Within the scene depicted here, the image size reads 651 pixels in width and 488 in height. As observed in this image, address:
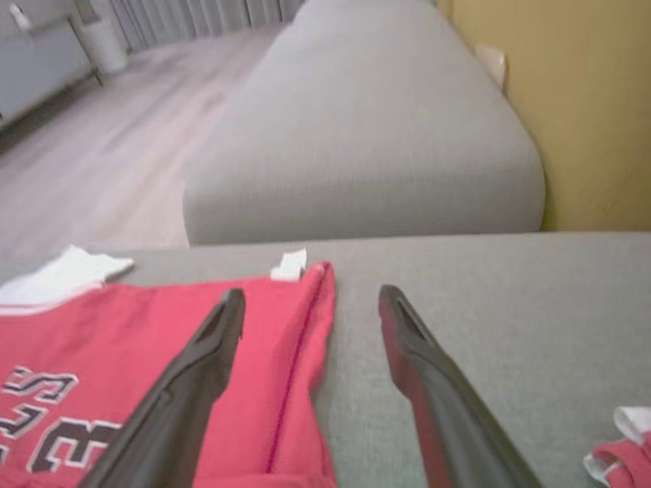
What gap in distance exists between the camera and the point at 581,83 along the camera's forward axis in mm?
431

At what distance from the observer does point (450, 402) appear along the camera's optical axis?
6.7 centimetres

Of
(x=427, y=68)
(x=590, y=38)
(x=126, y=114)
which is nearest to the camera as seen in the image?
(x=590, y=38)

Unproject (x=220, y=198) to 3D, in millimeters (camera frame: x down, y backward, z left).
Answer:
(-70, -515, 163)

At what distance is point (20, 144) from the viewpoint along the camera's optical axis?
6.306 ft

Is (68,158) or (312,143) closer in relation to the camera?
(312,143)

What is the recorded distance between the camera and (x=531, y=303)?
25.2 centimetres

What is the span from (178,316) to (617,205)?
0.50 metres

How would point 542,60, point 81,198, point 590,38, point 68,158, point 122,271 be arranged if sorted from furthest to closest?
point 68,158 > point 81,198 > point 542,60 > point 590,38 > point 122,271

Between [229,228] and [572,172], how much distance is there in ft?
1.59

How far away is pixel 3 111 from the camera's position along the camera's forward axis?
5.925ft

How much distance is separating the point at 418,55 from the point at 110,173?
1.31m

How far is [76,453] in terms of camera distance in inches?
7.71

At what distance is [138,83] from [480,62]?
255.4 centimetres

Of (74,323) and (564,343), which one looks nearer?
(564,343)

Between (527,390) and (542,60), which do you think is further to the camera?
(542,60)

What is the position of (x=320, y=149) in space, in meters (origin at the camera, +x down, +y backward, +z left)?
(-0.142, -0.518, 0.008)

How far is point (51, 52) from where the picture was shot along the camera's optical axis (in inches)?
84.18

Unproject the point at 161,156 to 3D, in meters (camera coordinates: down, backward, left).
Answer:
(-0.385, -1.456, 0.718)

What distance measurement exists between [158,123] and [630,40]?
6.211ft

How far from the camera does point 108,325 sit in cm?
27.3

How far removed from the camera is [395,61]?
730 mm

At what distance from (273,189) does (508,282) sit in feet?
1.11
